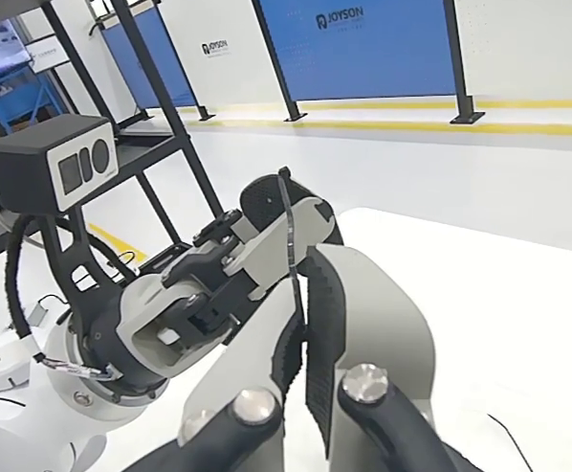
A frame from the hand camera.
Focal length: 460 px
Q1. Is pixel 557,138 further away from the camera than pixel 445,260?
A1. Yep.

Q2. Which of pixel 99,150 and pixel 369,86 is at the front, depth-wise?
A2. Pixel 99,150.

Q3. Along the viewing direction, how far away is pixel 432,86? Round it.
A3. Roughly 2.8 metres.

